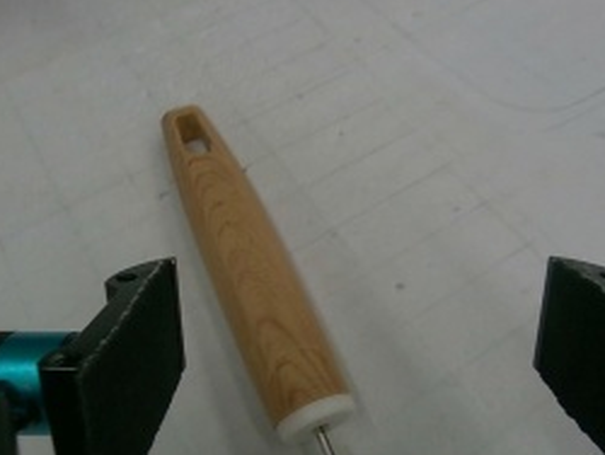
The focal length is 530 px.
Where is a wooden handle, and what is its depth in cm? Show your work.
Pixel: (267, 308)
Opposite edges: (213, 285), (286, 252)
Span in the image = √((286 − 213)² + (285 − 252)²) = 80 px
Physical span ≈ 2.2 cm
Depth = focal length × physical span ÷ span in the image = 530 × 2.2 ÷ 80 = 14.6 cm
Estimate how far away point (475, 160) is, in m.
0.182
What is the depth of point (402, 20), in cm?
22.2
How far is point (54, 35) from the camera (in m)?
0.225
